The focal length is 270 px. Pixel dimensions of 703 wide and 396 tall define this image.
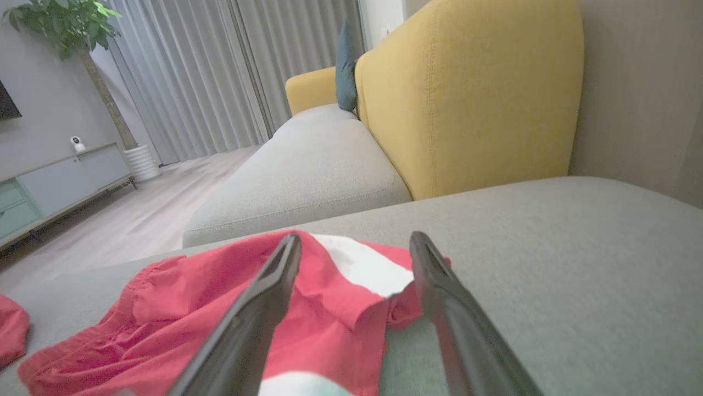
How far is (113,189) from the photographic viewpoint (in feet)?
9.584

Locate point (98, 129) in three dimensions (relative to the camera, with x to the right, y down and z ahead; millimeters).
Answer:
(-2700, -962, 2771)

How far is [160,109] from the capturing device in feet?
11.166

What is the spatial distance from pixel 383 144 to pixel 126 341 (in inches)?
33.71

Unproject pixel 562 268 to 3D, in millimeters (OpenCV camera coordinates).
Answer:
(189, 44, 238)

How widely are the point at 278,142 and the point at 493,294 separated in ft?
3.889

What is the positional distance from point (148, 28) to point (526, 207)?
4.322 meters

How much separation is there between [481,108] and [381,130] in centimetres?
49.4

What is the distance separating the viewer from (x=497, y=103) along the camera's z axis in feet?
1.527

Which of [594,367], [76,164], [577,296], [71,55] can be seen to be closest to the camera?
[594,367]

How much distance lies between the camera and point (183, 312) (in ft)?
0.784

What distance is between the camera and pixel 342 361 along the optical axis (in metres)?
0.165

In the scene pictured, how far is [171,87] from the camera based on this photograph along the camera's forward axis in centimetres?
329.6

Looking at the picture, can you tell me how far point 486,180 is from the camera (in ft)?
1.744

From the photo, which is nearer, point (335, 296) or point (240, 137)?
point (335, 296)

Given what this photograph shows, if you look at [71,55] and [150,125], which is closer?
[71,55]

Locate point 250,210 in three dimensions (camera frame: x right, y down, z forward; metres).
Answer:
(-0.232, -0.021, 0.619)

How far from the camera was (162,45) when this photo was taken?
3.094 meters

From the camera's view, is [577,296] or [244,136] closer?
[577,296]

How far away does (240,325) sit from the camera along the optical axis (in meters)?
0.069

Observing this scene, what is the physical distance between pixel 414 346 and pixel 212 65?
13.123 feet

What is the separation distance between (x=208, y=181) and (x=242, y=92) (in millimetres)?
1612

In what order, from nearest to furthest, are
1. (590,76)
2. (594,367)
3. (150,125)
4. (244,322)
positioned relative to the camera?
1. (244,322)
2. (594,367)
3. (590,76)
4. (150,125)
